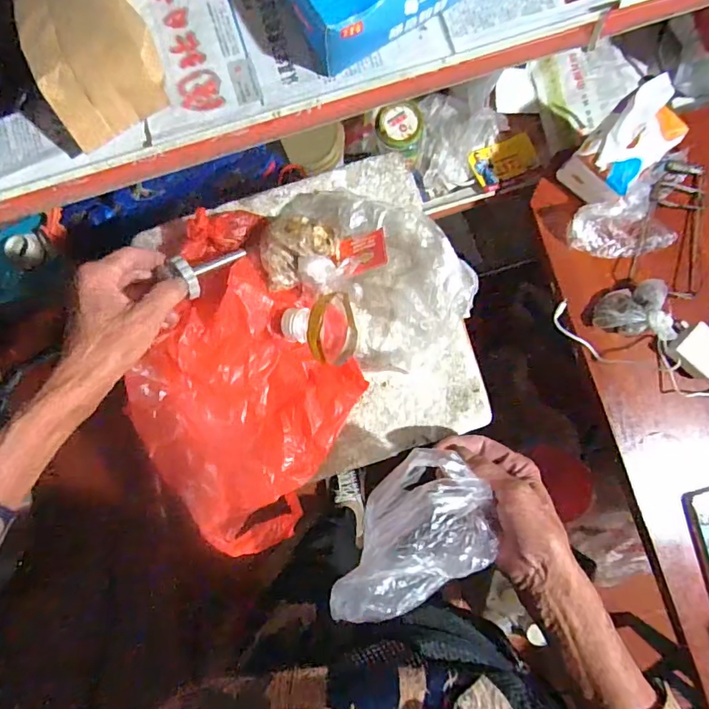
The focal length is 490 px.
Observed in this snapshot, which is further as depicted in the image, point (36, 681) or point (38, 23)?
point (36, 681)

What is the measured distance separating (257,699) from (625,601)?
4.163 feet

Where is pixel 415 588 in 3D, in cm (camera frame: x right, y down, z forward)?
(4.8, 18.5, 38.9)

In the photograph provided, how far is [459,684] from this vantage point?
1.010ft

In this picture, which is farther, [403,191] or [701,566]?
[701,566]

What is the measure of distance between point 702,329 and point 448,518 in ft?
1.65

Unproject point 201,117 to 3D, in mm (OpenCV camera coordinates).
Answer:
(-132, -203, 421)

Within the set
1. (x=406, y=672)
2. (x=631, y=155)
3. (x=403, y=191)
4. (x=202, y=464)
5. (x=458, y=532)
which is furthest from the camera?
(x=631, y=155)

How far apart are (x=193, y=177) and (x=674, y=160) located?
0.66m

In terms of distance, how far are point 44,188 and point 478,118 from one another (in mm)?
597

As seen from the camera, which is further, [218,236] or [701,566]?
[701,566]

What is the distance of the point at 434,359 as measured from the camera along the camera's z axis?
467 millimetres

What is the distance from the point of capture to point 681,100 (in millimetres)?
777

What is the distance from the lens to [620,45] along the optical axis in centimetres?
78.1

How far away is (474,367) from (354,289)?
0.14 metres

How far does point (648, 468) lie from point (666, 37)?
0.64m

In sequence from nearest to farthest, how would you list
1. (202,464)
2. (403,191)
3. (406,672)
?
(406,672) → (202,464) → (403,191)

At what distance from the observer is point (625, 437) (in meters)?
0.66

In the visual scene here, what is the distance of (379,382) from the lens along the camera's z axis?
18.49 inches

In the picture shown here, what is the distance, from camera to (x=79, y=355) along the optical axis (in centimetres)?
33.9

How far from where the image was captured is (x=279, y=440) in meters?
0.44

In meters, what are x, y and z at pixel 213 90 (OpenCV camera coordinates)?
(-0.122, -0.229, 0.425)

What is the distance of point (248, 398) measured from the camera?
45.2 cm
